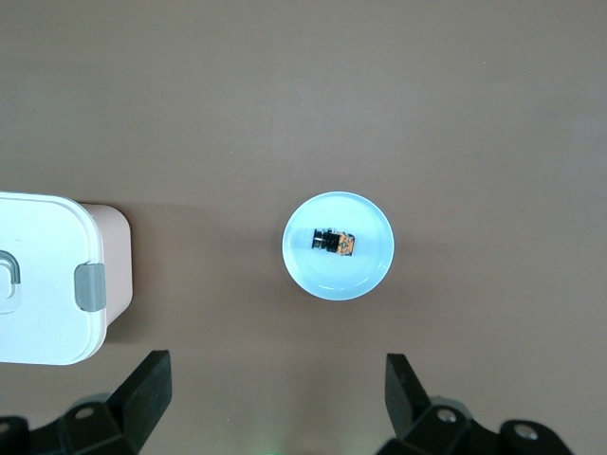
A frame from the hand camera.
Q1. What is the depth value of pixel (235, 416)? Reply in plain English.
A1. It's 69.1 cm away.

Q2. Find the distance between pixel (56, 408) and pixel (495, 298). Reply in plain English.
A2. The distance is about 84.5 cm.

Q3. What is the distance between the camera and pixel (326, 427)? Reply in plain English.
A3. Somewhere near 68.8 cm.

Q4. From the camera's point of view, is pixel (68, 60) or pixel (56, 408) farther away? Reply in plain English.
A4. Pixel (56, 408), by depth.

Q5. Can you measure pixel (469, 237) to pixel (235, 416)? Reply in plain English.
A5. approx 53.8 cm

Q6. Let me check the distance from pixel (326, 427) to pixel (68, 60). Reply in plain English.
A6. I get 78.5 cm.

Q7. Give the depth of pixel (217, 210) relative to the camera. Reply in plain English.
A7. That's 62.9 cm.

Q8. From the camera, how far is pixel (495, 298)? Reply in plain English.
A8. About 63.7 cm from the camera.

